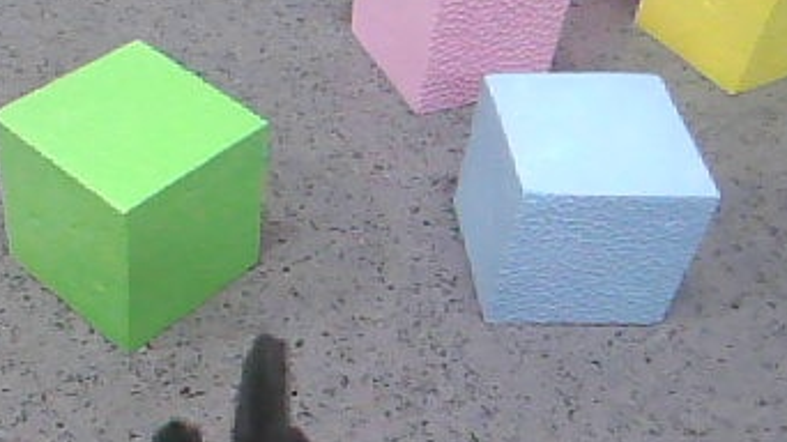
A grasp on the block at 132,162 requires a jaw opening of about 3.6 in.
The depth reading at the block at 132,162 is 12.8 in.
